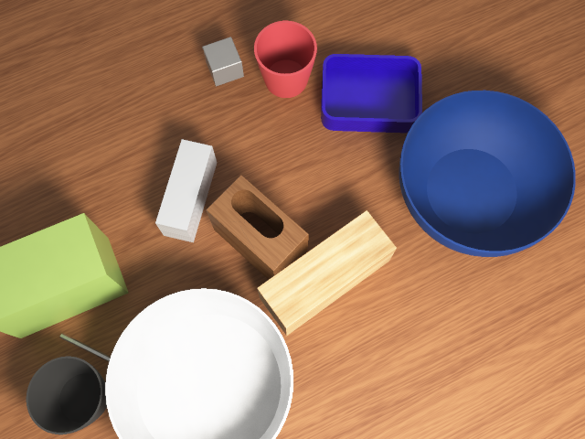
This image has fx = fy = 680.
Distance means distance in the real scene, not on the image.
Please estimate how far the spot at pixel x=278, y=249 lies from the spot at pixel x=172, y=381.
15.4cm.
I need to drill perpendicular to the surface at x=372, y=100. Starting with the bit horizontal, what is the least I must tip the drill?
90 degrees.
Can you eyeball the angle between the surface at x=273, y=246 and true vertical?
90 degrees.
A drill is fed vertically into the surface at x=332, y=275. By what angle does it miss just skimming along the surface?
90 degrees.
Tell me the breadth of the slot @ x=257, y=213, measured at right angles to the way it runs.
2.2cm.
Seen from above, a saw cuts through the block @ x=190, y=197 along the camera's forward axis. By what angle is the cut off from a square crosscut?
76 degrees.
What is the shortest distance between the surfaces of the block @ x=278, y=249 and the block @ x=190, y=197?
1.6cm.
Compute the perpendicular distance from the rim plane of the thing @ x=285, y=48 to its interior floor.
5.6cm.
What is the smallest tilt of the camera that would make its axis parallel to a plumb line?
17 degrees.
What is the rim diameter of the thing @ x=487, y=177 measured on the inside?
14.9cm.
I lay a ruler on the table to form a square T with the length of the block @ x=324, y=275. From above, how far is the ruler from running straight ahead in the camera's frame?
36 degrees.
